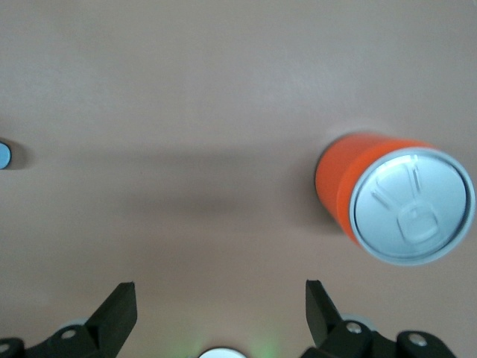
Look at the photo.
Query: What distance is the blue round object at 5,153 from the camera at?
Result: 591 mm
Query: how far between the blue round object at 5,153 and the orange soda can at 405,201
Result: 740 mm
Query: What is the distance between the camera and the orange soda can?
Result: 380 mm
